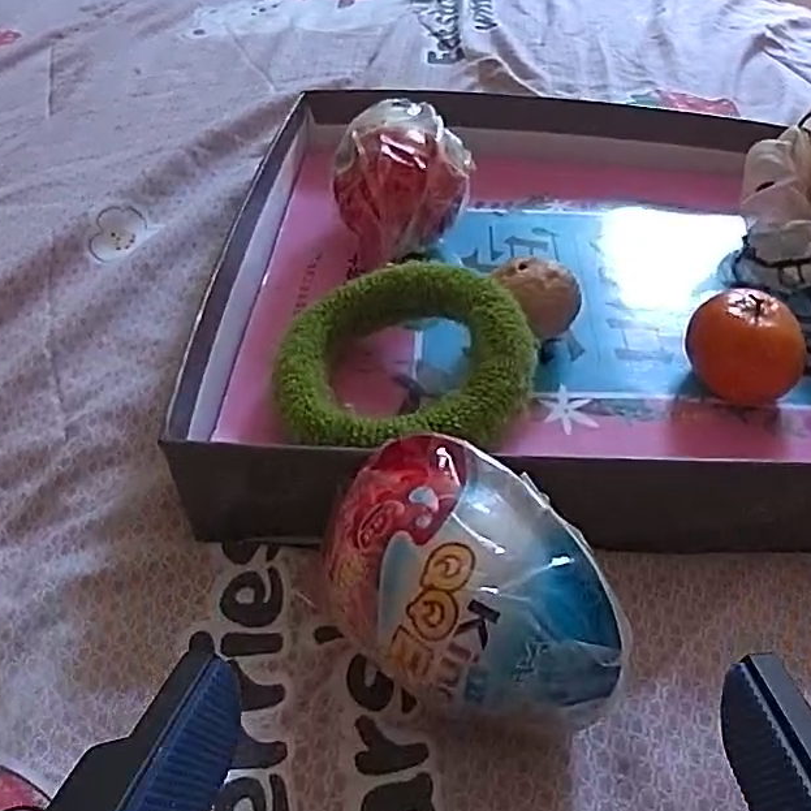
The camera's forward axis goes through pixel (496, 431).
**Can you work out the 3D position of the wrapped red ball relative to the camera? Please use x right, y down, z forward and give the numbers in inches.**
(-1.2, -3.5, 10.4)

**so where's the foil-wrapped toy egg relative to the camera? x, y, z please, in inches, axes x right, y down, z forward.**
(-0.1, 1.0, 5.7)

